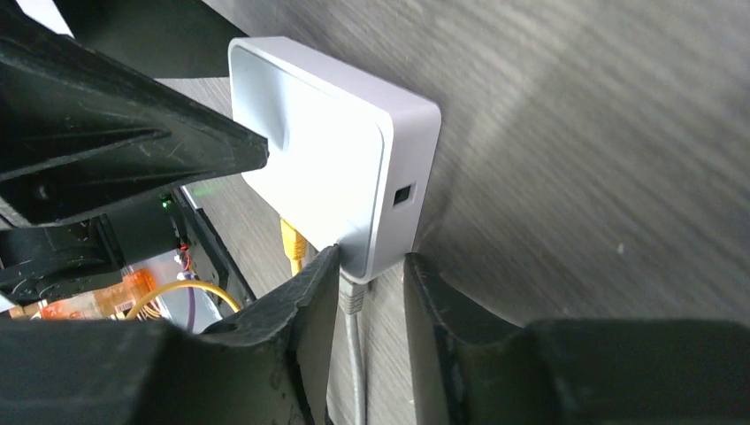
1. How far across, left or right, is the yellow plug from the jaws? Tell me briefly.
Roughly 40 mm left for the yellow plug.
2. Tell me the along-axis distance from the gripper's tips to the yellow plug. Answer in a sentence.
I'd say 28 mm.
